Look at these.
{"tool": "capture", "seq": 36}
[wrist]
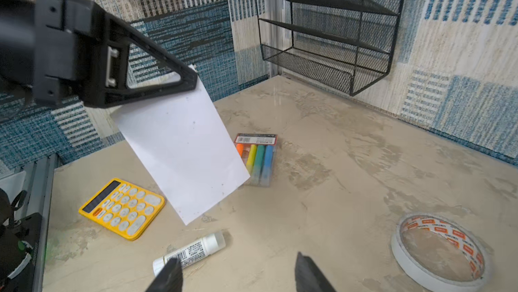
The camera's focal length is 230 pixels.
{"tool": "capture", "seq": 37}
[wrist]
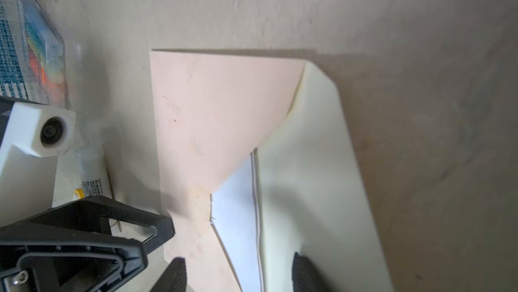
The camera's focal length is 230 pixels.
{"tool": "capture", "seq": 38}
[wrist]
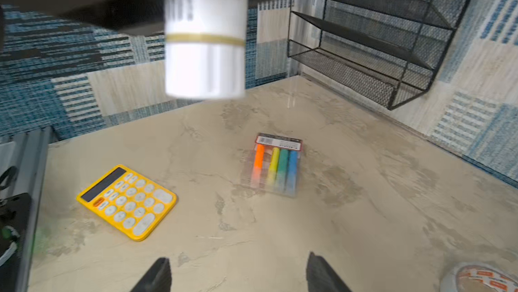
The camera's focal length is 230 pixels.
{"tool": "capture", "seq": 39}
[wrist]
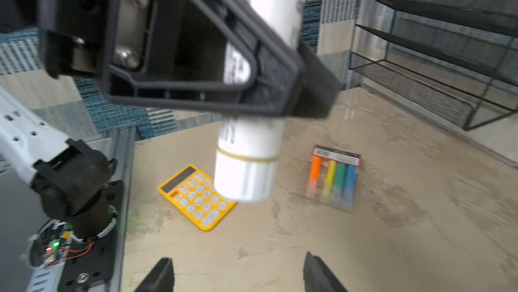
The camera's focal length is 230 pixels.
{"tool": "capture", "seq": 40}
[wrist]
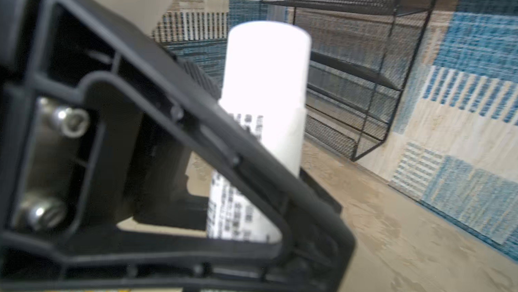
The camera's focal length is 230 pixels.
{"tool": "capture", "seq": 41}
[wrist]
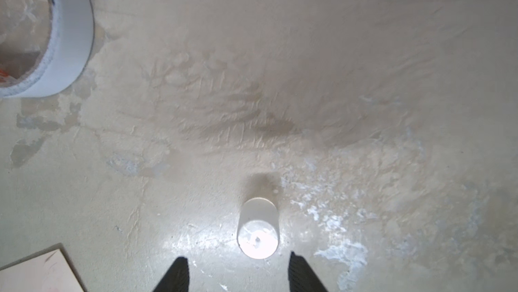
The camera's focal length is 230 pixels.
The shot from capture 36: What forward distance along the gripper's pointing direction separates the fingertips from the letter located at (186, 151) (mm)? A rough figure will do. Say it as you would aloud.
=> one hundred thirty-one millimetres
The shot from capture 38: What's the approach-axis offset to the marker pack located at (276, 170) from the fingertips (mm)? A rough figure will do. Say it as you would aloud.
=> two hundred eighty-three millimetres
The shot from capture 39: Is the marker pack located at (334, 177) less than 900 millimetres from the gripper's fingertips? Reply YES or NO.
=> YES
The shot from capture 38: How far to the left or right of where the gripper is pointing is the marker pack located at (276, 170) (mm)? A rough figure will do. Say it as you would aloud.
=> sixty-nine millimetres to the right
